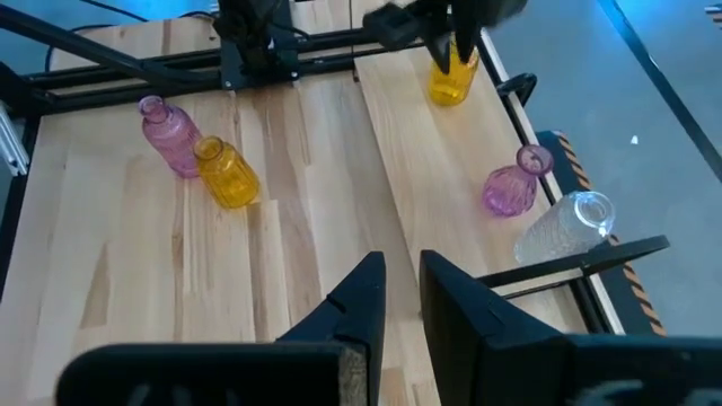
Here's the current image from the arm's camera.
### Looking at the small amber vase seen at <229, 176>, how wide is it?
approximately 2.2 inches

### Judging from the image, how far is the small amber vase seen at <229, 176> from the ribbed pink vase seen at <172, 131>?
approximately 3.7 inches

### How far away from the viewer does the small amber vase seen at <229, 176> sit?
approximately 18.2 inches

